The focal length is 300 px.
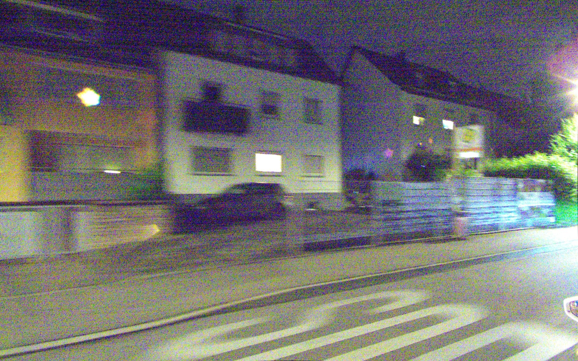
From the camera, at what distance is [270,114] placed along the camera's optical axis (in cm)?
1517

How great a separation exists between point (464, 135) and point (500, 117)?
25.6m

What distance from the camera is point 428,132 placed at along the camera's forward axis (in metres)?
21.1

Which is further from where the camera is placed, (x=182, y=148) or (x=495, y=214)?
(x=182, y=148)

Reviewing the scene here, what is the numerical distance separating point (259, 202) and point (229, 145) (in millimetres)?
3949

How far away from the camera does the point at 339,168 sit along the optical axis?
17.2 meters

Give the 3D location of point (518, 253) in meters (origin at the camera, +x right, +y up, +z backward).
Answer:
(5.63, -1.69, -7.34)

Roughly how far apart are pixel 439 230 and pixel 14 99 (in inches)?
613

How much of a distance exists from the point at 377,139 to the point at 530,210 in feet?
35.4

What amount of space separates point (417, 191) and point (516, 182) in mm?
5580

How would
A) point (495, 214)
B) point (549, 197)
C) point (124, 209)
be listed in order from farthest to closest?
point (549, 197) → point (495, 214) → point (124, 209)

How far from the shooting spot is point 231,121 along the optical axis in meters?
13.1

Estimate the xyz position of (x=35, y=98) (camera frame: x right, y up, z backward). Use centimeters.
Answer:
(-973, 308, -1126)

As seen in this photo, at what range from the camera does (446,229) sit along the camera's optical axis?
958 centimetres

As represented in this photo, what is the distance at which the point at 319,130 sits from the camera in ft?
54.7

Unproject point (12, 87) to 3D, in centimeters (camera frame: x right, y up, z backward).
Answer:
(-1110, 364, -1182)

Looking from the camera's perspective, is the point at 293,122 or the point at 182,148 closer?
the point at 182,148

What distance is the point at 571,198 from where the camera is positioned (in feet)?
44.5

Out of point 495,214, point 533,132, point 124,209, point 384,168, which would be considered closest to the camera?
point 124,209

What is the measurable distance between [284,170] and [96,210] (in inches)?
369

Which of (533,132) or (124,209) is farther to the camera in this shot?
(533,132)

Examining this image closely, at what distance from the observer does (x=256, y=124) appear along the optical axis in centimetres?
1486

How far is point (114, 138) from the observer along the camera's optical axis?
13.4 meters
